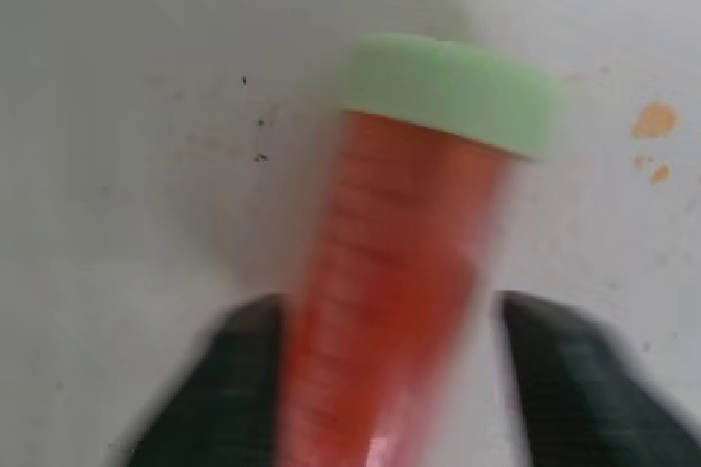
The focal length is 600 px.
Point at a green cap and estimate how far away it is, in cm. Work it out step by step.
Location: (454, 88)
Edges: (442, 130), (464, 46)
Span in the image = √((464 - 442)² + (130 - 46)²) = 87 px
Physical span ≈ 1.3 cm
Depth = focal length · physical span / span in the image = 600 · 1.3 / 87 = 9.0 cm
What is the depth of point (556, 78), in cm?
10.4
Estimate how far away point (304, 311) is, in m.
0.105
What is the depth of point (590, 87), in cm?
10.7
